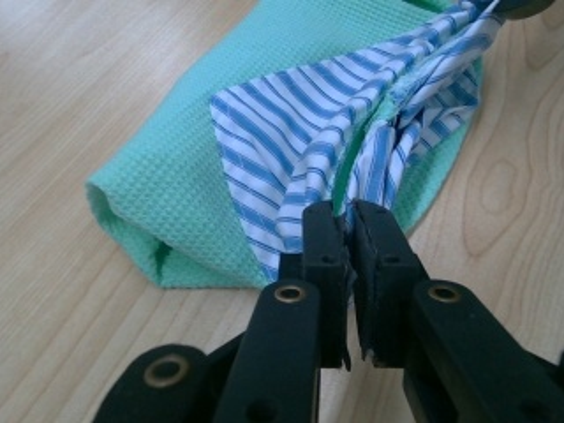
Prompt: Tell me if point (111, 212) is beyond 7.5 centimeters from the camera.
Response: yes

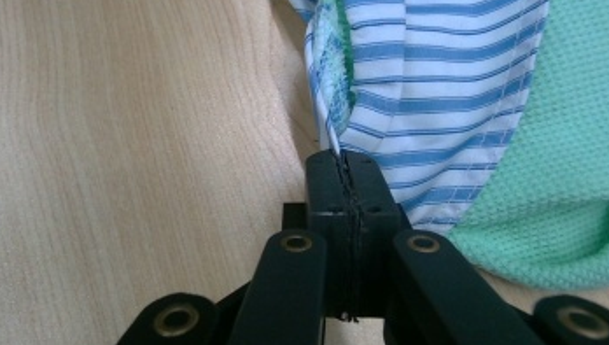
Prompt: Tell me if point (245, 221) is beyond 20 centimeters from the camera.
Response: no

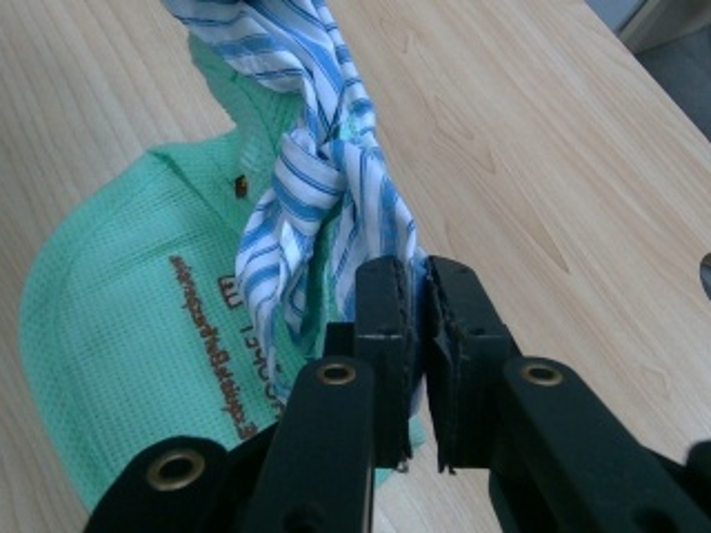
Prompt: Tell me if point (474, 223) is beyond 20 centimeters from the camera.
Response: yes

